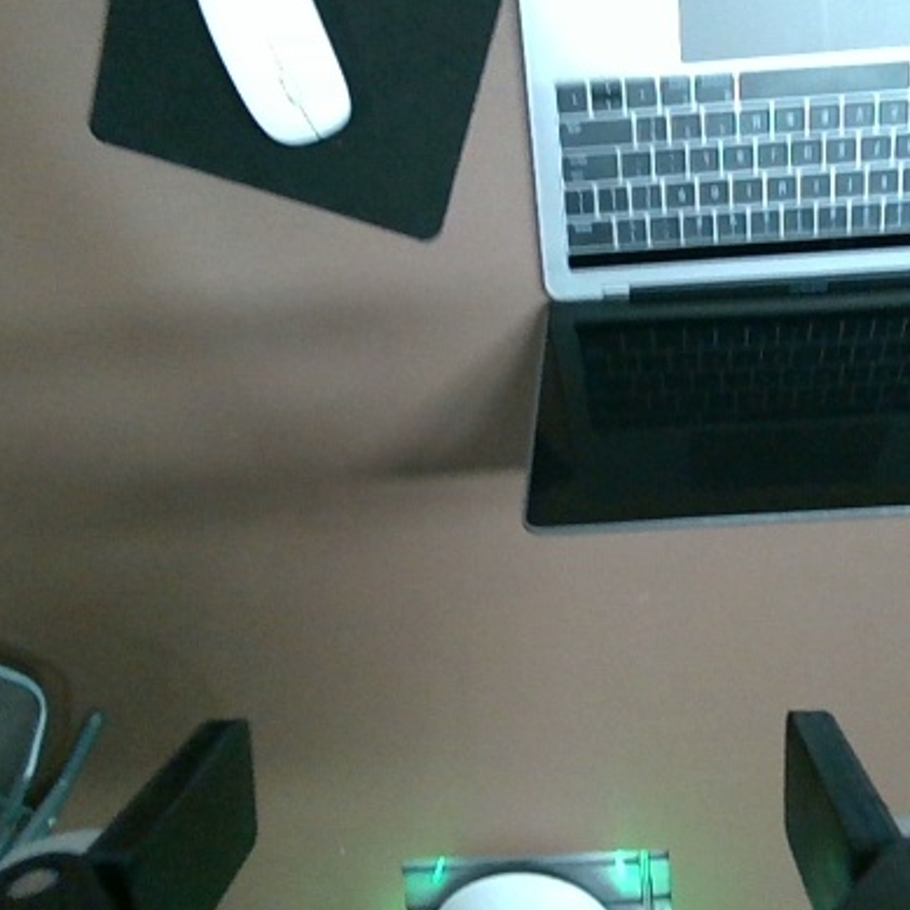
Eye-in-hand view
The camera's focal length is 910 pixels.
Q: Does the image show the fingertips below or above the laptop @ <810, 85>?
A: below
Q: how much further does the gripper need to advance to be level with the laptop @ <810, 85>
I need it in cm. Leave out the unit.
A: 34.3
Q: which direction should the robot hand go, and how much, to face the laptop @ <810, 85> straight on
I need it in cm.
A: 13.4 right, 19.9 up
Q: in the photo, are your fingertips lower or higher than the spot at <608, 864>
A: higher
